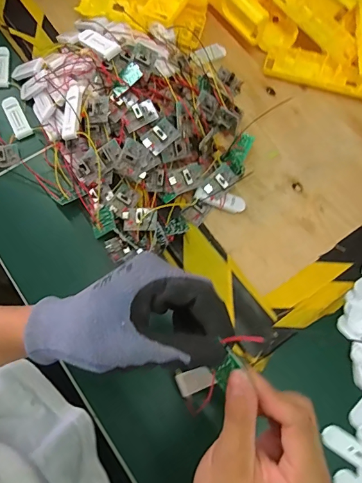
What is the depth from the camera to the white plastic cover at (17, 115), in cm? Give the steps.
Edge pixels: (7, 97), (25, 138)
Physical span across the view: about 5.5 cm
Apparent span = sqrt((25 - 7)^2 + (138 - 97)^2) = 45 px
Focal length: about 390 px
Depth = focal length * physical span / apparent span = 390 * 5.5 / 45 = 47.7 cm
